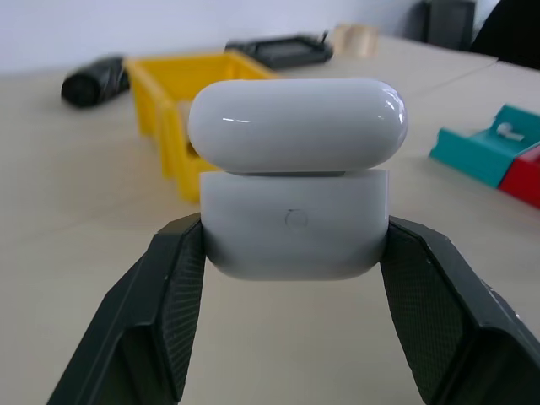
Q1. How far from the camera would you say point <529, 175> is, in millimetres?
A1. roughly 321mm

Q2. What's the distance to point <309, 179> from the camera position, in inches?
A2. roughly 3.3in

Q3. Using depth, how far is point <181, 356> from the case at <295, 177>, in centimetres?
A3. roughly 4.9cm

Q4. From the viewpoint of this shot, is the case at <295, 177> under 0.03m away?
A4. no

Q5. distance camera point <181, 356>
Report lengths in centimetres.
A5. roughly 6.9cm

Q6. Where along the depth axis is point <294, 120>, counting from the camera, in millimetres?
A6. roughly 77mm

